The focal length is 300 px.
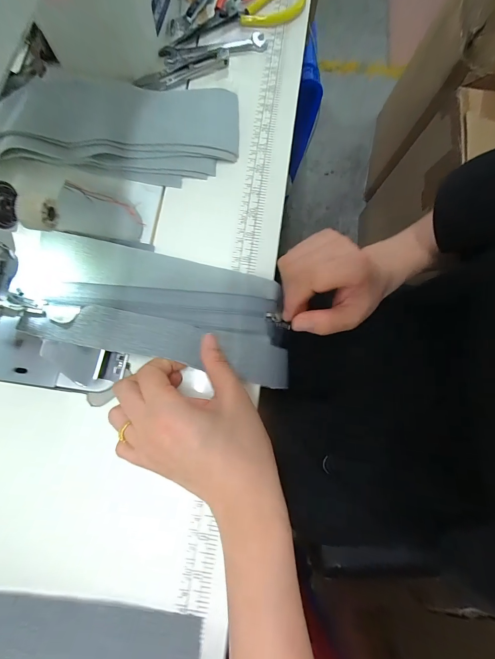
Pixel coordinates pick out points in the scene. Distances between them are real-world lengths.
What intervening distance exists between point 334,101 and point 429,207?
716mm

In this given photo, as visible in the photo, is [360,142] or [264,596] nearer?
[264,596]

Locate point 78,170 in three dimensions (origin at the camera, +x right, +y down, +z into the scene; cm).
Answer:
(-16.7, -15.7, 27.9)

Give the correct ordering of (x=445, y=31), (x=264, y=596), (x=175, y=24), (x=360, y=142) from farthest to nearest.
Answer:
(x=360, y=142) → (x=445, y=31) → (x=175, y=24) → (x=264, y=596)

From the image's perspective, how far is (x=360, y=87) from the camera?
1087 mm

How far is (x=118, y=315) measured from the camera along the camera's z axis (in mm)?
248

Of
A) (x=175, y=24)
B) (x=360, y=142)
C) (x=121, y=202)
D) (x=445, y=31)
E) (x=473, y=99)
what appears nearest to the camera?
(x=121, y=202)

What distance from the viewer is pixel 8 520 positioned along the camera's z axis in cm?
25.1

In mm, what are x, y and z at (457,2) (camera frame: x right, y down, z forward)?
(521, -816, 716)

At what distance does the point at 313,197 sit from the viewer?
106.1 centimetres

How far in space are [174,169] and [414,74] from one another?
105.0 cm

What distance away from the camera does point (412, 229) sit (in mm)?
331

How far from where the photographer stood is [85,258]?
0.858 feet

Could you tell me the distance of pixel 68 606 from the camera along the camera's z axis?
0.220 m

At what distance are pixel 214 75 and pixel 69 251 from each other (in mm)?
251

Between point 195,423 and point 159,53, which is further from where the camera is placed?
point 159,53

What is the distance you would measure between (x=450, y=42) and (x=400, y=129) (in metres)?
0.261

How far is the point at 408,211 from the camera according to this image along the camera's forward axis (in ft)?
3.286

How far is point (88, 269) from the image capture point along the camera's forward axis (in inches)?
10.34

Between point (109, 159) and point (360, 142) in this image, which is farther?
point (360, 142)

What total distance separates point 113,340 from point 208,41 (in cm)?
35.1

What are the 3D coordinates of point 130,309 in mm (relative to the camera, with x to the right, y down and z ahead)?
(-104, -18, 256)

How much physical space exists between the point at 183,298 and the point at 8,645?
0.264 metres
